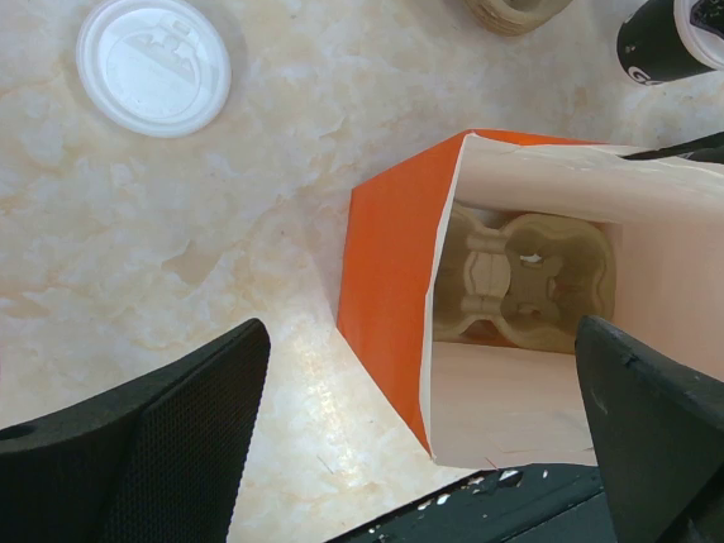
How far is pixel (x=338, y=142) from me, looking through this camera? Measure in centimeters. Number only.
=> 43.1
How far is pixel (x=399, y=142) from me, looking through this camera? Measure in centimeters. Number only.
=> 43.8
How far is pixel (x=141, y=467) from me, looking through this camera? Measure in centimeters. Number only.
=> 8.7
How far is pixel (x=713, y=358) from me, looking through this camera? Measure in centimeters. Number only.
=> 29.7
